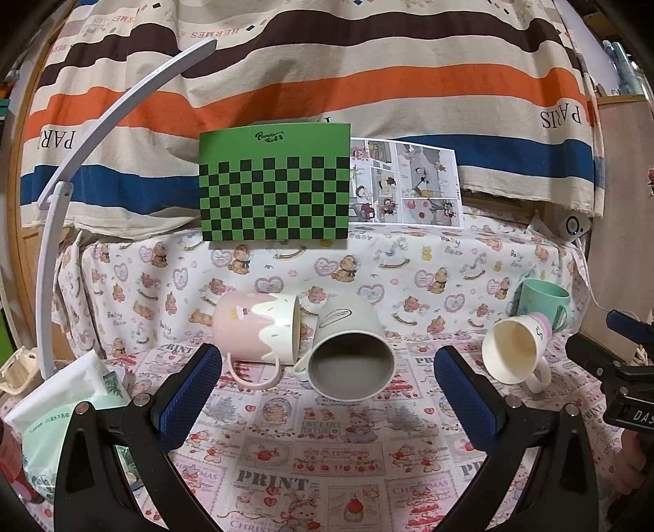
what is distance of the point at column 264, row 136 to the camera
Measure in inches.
Around 9.3 in.
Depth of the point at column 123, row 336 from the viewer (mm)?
Looks like 323 mm.
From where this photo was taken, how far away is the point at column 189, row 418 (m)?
0.069 m.
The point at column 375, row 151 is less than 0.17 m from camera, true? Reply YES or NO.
NO.
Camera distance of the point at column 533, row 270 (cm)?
Around 32.0 cm.
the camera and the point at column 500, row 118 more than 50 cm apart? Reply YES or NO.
NO.
